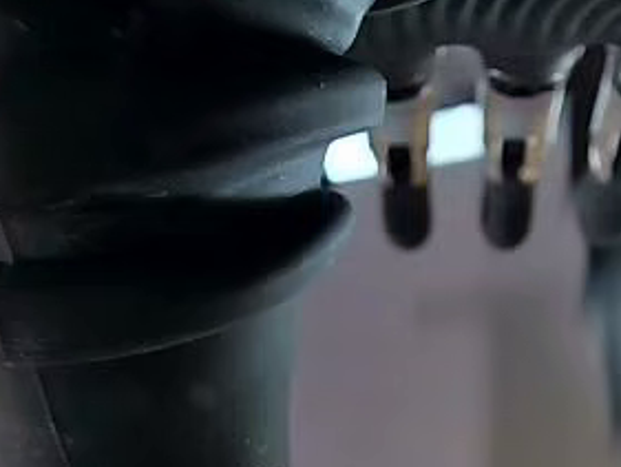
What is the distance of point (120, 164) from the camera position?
0.054 meters

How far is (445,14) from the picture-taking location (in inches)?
4.23

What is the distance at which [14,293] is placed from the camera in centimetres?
5.7

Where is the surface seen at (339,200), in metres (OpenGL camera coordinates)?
(0.003, 0.003, -0.070)

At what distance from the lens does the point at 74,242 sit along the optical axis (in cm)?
5.7

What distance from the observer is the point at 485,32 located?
0.112m

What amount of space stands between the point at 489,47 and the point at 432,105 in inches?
0.79

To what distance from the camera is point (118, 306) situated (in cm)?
5.7

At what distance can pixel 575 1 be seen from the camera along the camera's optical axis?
108 millimetres

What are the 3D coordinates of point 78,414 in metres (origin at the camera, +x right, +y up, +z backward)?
(-0.020, -0.016, -0.061)

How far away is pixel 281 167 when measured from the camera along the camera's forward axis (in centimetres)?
6.4

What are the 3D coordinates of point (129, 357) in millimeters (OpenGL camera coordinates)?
(-15, -11, -59)

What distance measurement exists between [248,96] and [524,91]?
0.103 m

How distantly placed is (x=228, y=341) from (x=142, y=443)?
0.012m

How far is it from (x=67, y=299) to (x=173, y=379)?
1.1cm

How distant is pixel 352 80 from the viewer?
2.62 inches
